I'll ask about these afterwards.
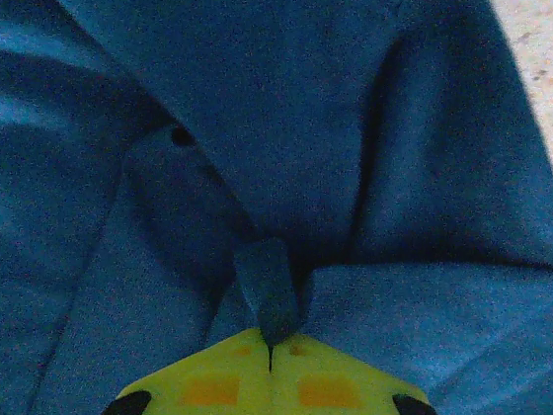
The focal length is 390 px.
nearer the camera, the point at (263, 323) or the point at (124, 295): the point at (263, 323)
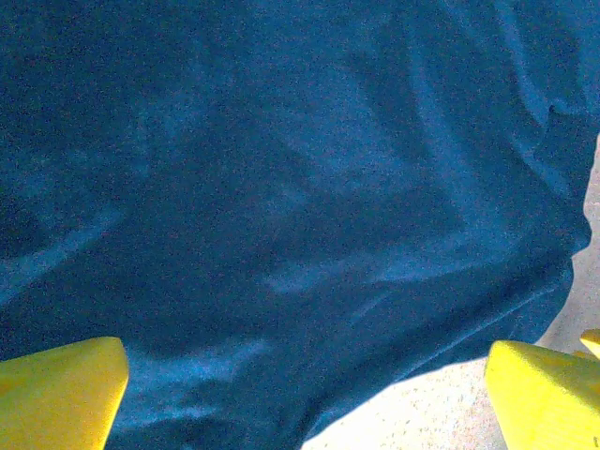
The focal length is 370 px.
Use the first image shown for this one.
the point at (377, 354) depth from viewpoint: 11.7 cm
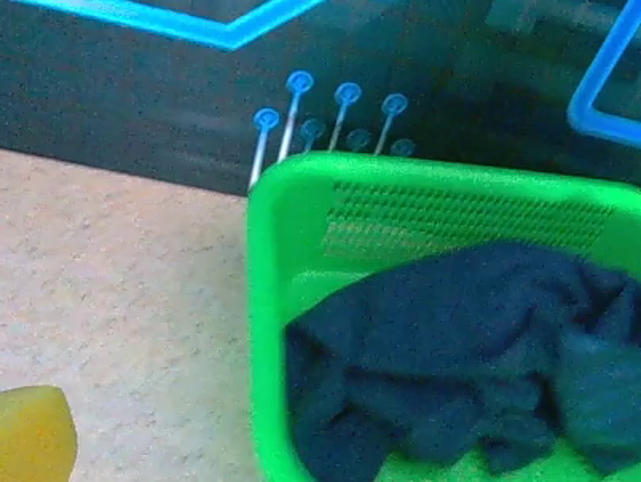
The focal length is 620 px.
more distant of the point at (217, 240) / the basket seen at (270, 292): the point at (217, 240)
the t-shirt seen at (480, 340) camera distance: 40.2 cm
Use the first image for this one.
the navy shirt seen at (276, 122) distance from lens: 10.2 cm
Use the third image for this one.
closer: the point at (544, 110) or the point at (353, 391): the point at (353, 391)
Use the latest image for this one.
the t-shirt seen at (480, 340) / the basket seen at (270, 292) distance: 14.3 cm
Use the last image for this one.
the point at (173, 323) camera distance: 44.3 cm
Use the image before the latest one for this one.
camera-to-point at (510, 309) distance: 33.4 cm
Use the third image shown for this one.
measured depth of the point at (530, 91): 44.7 cm
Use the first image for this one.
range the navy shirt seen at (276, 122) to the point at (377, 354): 7.5 cm
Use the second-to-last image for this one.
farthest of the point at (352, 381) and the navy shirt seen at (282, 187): the point at (352, 381)
